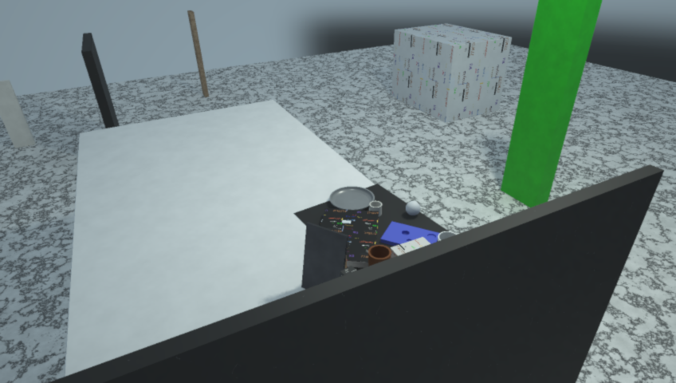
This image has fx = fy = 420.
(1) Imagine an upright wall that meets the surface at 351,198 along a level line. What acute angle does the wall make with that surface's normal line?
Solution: 0 degrees.
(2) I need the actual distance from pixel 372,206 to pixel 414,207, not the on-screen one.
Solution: 120 millimetres.
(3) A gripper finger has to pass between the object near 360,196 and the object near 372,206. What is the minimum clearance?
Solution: 8 millimetres.
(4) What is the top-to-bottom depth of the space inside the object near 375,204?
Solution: 30 millimetres.
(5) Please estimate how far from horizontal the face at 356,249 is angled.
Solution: 0 degrees.
